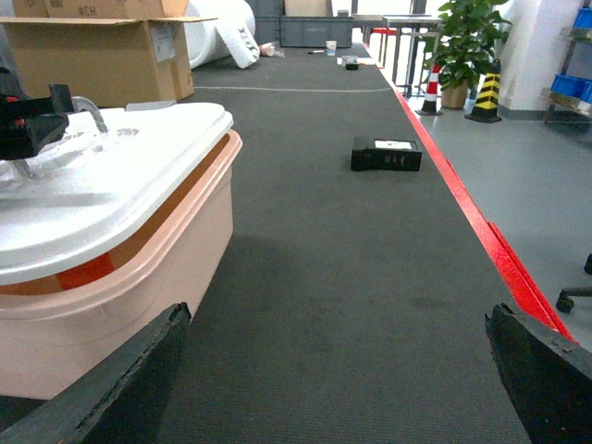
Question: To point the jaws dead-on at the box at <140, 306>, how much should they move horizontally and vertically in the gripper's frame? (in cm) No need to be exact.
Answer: left 12 cm, down 10 cm

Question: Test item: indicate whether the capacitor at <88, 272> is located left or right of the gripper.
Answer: left

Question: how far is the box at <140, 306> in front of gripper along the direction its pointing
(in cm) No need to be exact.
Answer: around 11 cm

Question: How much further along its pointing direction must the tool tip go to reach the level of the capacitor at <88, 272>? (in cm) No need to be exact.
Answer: around 9 cm

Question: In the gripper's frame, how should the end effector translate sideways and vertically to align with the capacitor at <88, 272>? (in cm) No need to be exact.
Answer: left 13 cm, down 6 cm

